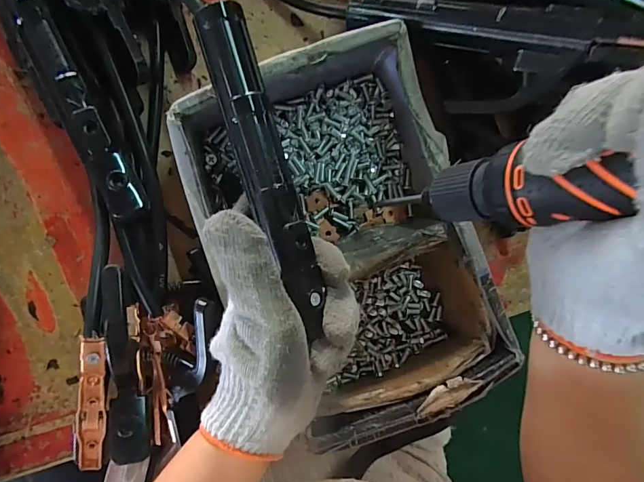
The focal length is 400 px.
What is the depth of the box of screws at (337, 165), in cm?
28.4
